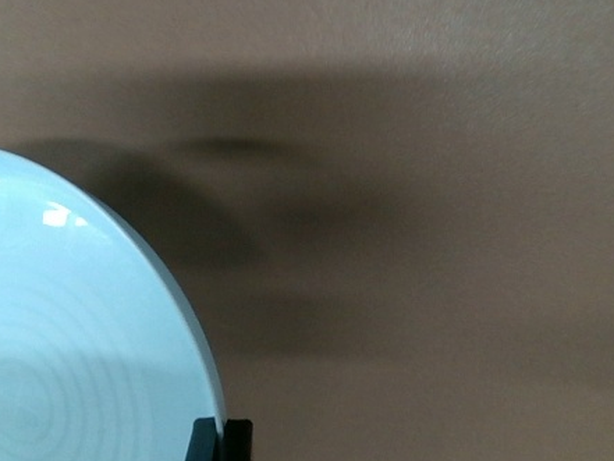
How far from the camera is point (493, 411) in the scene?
0.249m

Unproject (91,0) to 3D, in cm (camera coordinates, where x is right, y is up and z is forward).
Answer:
(-9.0, 9.6, 22.0)

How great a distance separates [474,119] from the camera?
0.715ft

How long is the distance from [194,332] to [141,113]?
0.121 meters

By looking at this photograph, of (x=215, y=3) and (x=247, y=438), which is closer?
(x=247, y=438)

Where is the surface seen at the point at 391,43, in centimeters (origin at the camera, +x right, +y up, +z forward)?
(3.2, 7.2, 21.4)

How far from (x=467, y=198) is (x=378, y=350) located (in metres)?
0.078

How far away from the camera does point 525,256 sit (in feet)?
0.753

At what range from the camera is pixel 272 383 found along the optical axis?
0.843 ft

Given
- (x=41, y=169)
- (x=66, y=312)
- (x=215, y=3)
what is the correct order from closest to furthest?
(x=41, y=169)
(x=66, y=312)
(x=215, y=3)

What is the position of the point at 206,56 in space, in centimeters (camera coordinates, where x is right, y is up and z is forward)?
(-4.1, 7.2, 22.2)

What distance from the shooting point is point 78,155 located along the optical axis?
0.781 feet

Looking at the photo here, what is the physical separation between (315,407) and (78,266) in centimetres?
14.4

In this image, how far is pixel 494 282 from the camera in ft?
0.767

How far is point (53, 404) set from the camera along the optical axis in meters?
0.172

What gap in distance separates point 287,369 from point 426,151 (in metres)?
0.118

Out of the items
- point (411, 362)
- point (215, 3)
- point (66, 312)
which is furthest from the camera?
point (411, 362)

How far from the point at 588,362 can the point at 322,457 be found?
0.128m

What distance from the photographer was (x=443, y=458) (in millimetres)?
258

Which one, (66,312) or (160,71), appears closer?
(66,312)

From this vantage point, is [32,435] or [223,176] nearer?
[32,435]

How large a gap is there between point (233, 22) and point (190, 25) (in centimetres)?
1.8

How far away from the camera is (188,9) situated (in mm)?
217
